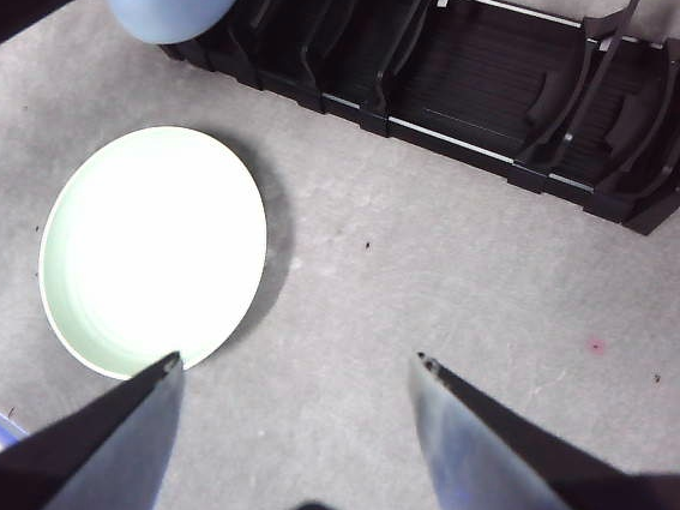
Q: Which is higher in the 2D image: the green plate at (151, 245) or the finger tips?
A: The green plate at (151, 245).
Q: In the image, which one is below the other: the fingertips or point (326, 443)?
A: Point (326, 443).
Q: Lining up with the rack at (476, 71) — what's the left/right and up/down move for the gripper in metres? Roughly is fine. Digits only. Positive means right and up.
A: (0.12, 0.06)
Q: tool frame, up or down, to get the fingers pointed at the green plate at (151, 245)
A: down
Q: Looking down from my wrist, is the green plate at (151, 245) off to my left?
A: Yes.
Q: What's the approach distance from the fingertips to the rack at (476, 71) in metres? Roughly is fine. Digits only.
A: 0.29
